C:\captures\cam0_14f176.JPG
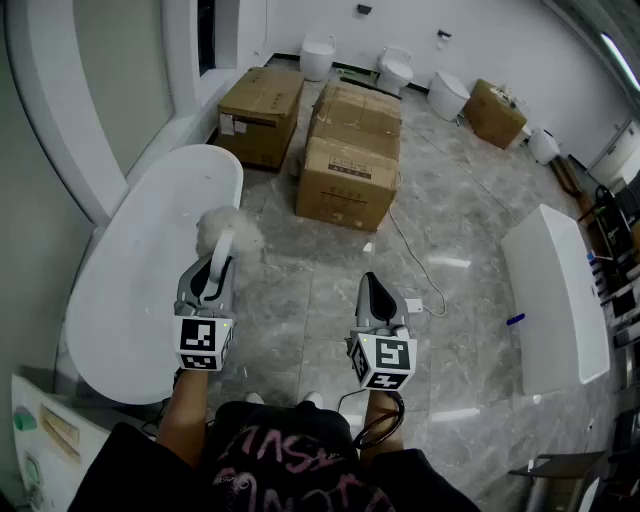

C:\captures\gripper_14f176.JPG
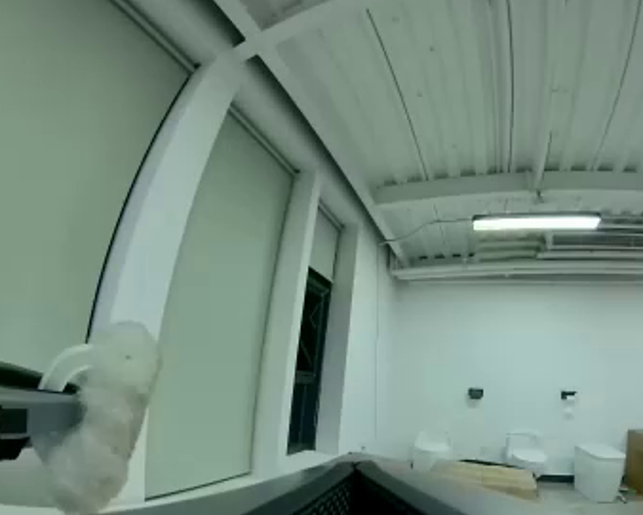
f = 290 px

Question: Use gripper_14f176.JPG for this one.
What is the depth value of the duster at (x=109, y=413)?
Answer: Roughly 0.6ft.

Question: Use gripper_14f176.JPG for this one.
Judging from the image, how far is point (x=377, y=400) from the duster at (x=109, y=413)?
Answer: Roughly 9.8ft.

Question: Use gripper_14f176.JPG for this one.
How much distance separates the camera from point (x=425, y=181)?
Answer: Roughly 8.1ft.

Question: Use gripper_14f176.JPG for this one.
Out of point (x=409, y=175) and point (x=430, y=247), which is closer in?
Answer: Point (x=409, y=175).

